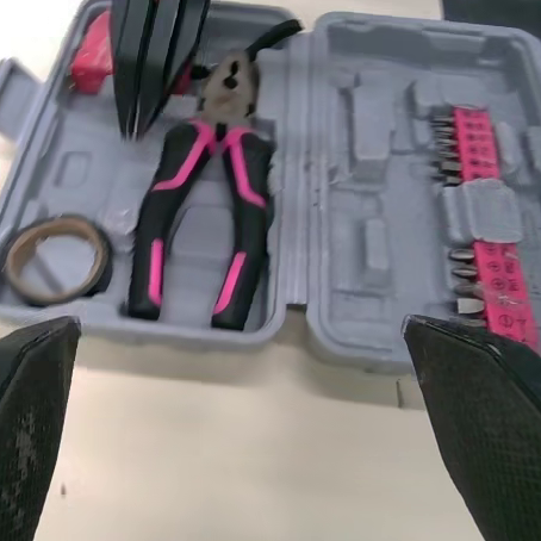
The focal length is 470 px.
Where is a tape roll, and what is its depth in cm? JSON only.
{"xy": [67, 225], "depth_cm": 19.5}
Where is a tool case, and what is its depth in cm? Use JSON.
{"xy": [353, 88], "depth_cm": 23.5}
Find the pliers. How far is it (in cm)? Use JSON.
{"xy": [221, 126], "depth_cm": 22.0}
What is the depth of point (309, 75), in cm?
23.0
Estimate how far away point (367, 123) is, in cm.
21.9
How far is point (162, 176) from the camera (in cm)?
20.1
